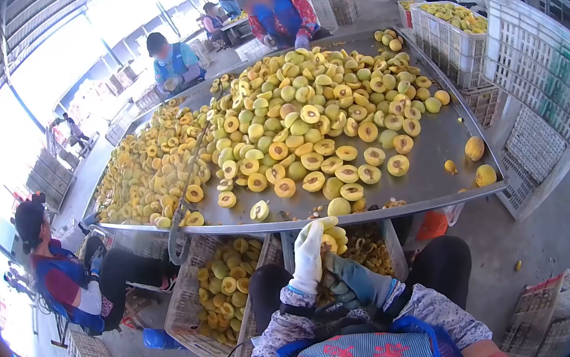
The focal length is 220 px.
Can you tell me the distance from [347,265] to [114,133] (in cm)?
236.2

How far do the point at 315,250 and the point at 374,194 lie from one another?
0.828 ft

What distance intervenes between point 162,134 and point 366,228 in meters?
1.084

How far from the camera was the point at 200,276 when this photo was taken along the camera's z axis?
78.3cm

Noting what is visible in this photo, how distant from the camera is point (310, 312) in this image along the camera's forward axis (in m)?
0.363

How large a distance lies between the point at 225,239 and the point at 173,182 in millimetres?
326

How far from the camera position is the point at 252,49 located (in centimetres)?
183.2

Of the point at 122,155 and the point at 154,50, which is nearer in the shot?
the point at 122,155

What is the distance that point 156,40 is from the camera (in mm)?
1189

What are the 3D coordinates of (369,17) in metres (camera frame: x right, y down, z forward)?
(0.891, -1.686, 1.730)

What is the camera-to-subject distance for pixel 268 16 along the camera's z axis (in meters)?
1.091

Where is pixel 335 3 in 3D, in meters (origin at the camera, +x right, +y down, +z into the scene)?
(0.494, -1.720, 1.619)

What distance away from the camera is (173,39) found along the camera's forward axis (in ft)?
21.894

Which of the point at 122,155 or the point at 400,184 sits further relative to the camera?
the point at 122,155

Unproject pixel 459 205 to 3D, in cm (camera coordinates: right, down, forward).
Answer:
(52.4, 9.2, 50.3)

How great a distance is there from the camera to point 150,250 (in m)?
1.058

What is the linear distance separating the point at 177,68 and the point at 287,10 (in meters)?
0.910

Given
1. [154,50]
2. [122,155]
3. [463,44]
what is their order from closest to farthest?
[463,44]
[122,155]
[154,50]

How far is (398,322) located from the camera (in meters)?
0.295

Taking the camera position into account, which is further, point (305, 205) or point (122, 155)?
point (122, 155)

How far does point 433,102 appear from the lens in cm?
55.9

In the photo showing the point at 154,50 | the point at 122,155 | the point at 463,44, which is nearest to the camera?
the point at 463,44

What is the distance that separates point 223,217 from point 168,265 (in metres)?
0.626
